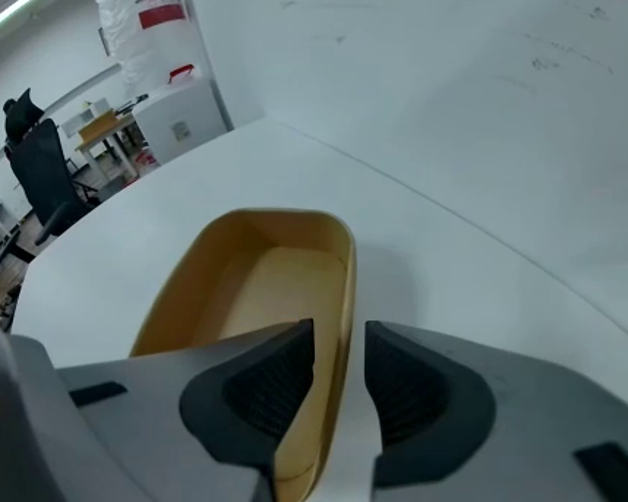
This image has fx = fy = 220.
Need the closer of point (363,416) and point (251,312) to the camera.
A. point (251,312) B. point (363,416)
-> B
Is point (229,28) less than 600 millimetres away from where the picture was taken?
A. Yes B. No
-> A
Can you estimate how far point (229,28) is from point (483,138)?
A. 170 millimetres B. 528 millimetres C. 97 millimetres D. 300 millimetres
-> B
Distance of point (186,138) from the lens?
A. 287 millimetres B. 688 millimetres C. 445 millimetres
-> B
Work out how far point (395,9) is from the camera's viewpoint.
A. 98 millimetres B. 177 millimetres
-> A
